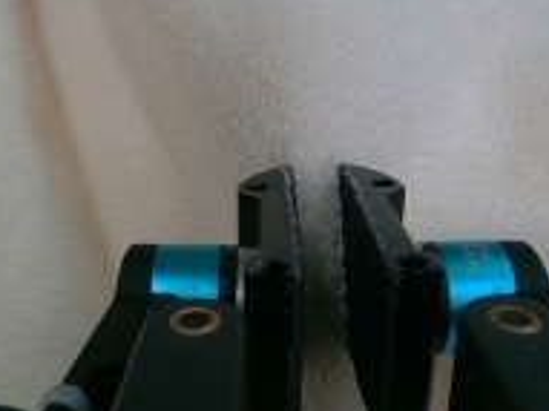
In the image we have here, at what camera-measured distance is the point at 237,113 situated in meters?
0.128

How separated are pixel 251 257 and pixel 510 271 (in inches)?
1.30

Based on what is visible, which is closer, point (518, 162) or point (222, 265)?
point (222, 265)

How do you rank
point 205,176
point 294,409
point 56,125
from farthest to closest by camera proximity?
1. point 56,125
2. point 205,176
3. point 294,409

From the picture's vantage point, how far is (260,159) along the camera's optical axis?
122 millimetres

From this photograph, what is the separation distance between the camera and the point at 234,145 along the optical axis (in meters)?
0.127

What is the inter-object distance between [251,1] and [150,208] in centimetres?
5.1

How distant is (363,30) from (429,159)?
0.104 feet

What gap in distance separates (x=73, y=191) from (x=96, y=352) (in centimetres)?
8.3

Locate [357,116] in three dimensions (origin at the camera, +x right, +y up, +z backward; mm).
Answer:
(17, 18, -127)

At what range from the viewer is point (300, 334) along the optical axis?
0.083 meters

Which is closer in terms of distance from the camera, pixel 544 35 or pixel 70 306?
pixel 70 306

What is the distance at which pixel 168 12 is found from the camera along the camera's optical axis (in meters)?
0.151

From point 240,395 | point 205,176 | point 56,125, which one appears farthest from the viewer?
point 56,125

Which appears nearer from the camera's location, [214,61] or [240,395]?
[240,395]

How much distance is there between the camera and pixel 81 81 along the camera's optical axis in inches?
6.51

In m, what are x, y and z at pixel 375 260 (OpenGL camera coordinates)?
(0.013, -0.007, -0.084)

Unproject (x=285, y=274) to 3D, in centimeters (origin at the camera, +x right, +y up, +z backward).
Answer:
(0.1, -0.8, -7.7)

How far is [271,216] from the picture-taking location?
0.292 feet

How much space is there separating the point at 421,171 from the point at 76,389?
8.6cm

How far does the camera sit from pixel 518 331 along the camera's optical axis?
0.223 ft

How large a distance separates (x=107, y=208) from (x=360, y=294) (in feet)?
0.227

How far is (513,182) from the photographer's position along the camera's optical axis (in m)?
0.133
